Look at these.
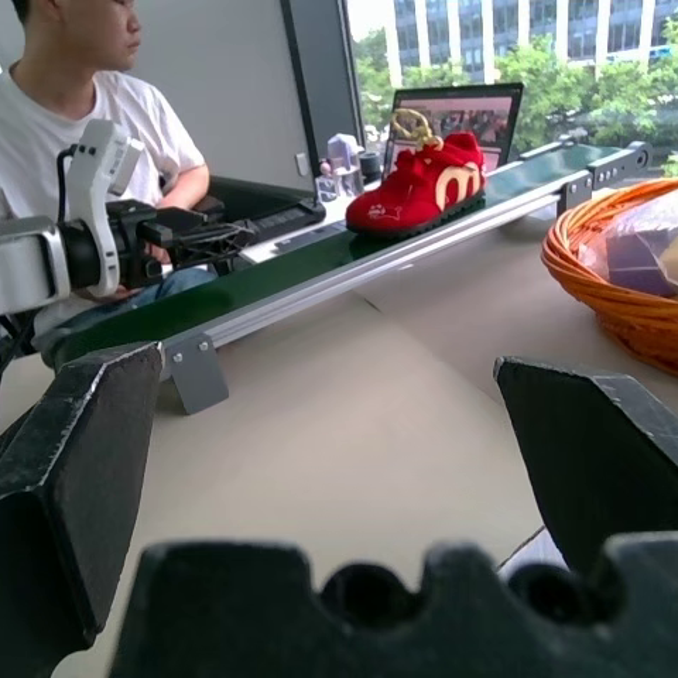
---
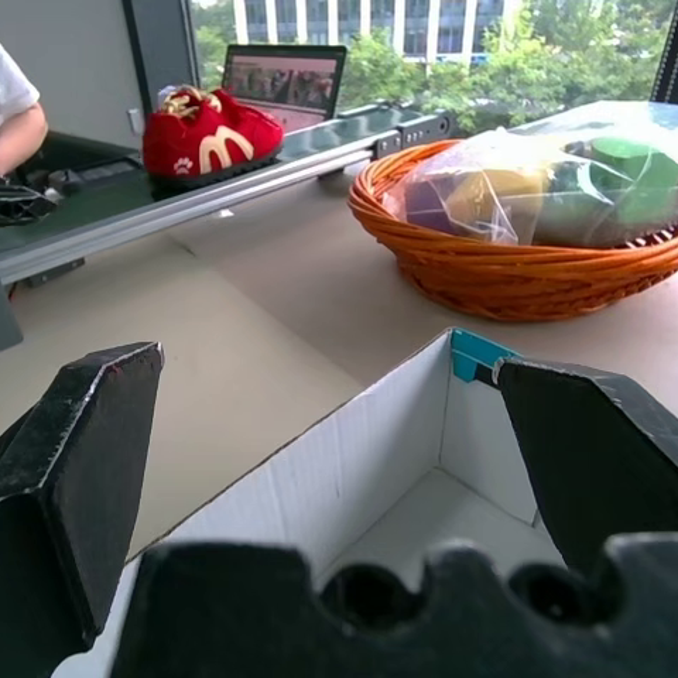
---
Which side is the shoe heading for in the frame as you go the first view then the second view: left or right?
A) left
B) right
A) left

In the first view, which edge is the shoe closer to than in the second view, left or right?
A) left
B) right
B) right

